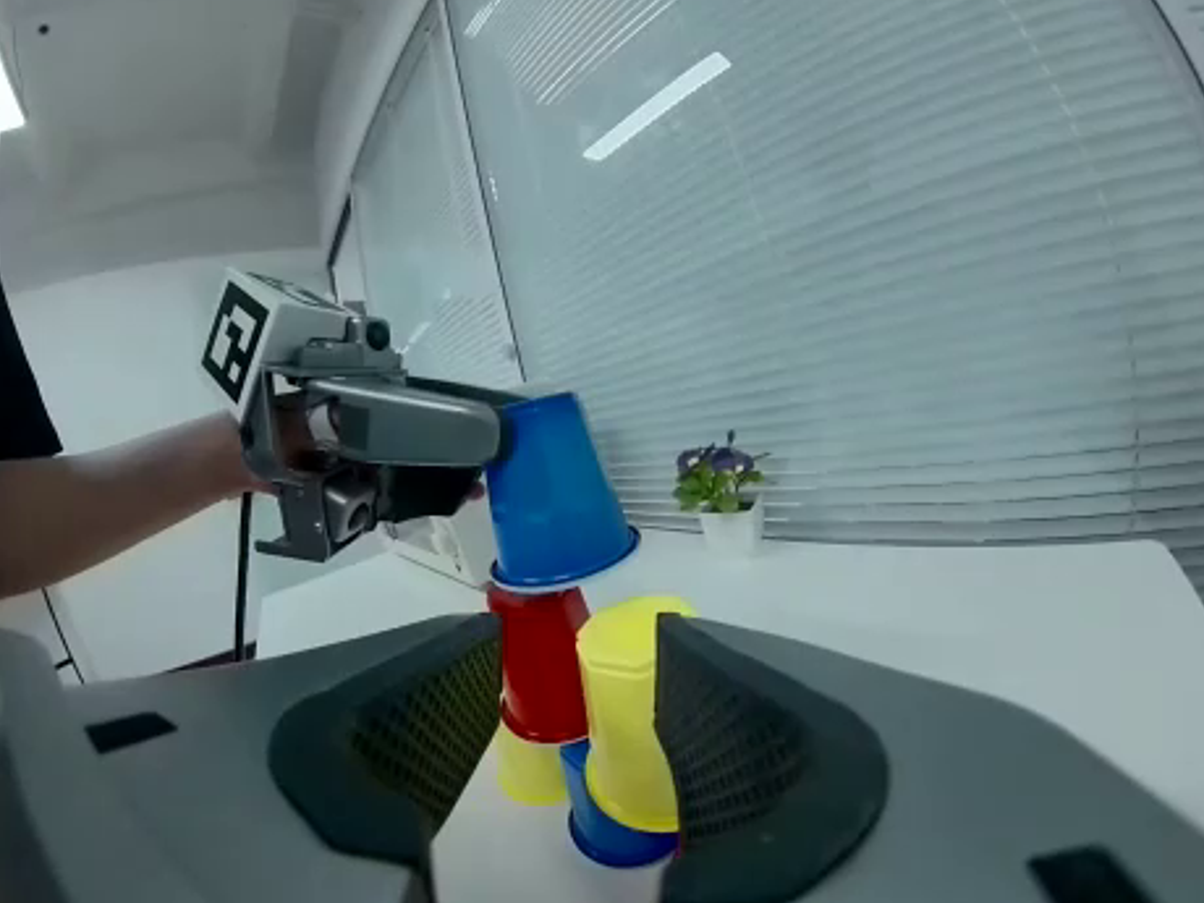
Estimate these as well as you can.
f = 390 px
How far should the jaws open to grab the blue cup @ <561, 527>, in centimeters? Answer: 4.9 centimeters
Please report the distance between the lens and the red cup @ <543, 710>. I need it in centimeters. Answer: 16.0 centimeters
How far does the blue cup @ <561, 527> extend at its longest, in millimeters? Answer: 74 millimeters
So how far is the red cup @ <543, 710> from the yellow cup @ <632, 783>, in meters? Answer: 0.057 meters
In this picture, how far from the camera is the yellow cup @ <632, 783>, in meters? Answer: 0.116 meters
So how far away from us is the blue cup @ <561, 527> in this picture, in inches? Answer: 6.0 inches
